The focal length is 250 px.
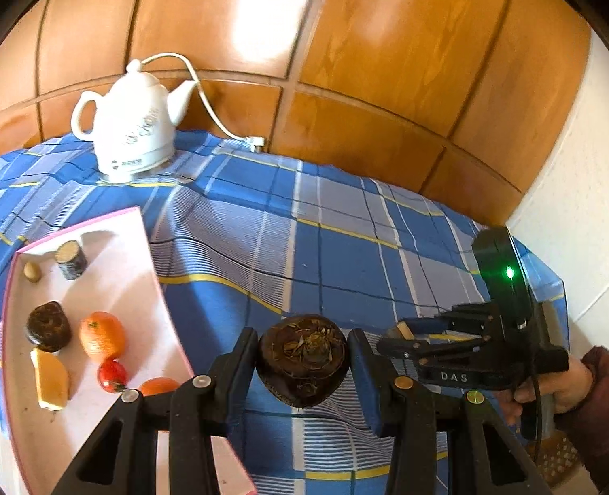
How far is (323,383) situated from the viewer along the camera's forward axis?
9.1 centimetres

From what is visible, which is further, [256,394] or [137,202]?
[137,202]

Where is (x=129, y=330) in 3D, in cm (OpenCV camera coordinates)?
(-15.1, 6.8, 16.7)

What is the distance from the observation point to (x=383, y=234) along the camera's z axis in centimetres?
38.7

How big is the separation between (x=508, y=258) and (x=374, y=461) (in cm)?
16.2

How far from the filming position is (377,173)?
556 millimetres

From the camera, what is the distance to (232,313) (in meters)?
0.19

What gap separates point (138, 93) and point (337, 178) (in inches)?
15.59

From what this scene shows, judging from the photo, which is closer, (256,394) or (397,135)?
(256,394)

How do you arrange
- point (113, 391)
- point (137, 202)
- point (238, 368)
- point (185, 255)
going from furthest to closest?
point (137, 202), point (185, 255), point (113, 391), point (238, 368)

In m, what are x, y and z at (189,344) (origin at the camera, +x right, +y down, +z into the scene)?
(-0.093, 0.076, 0.174)

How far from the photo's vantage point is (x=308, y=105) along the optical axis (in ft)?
1.48

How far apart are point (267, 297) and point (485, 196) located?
690mm

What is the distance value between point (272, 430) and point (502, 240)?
0.19m

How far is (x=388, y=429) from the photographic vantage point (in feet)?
0.18

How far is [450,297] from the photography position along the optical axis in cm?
32.8

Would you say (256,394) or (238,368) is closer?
(238,368)

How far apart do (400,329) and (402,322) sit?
12 millimetres

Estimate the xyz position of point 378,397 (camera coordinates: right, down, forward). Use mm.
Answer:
(23, 46, 64)

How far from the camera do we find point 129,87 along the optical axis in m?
0.25

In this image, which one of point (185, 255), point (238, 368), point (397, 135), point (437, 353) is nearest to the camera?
point (238, 368)

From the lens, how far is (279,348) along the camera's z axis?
98 millimetres

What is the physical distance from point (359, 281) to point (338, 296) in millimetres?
43
